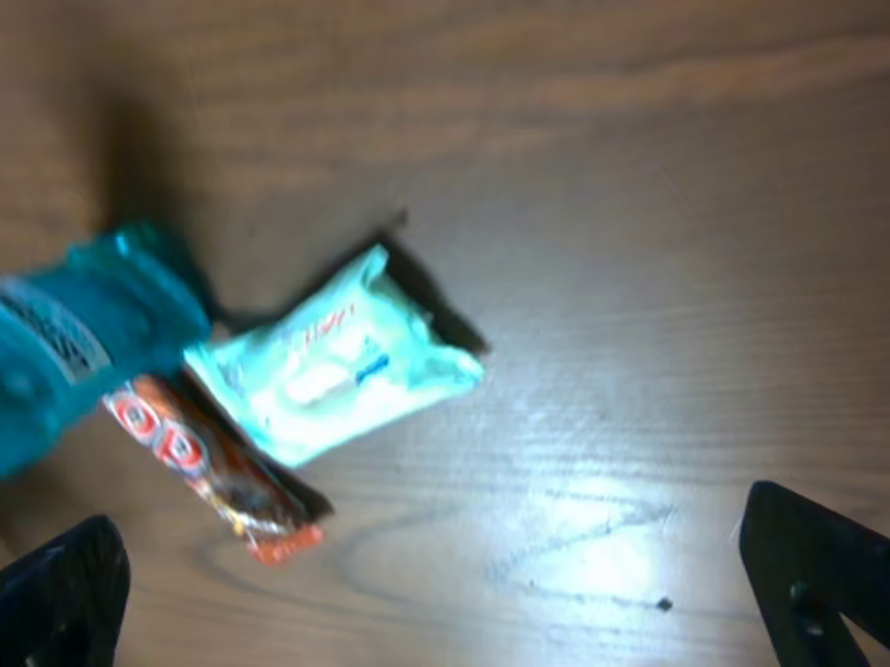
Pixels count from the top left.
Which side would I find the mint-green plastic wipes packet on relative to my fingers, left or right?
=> Left.
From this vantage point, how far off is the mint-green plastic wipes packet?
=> Roughly 27.5 cm.
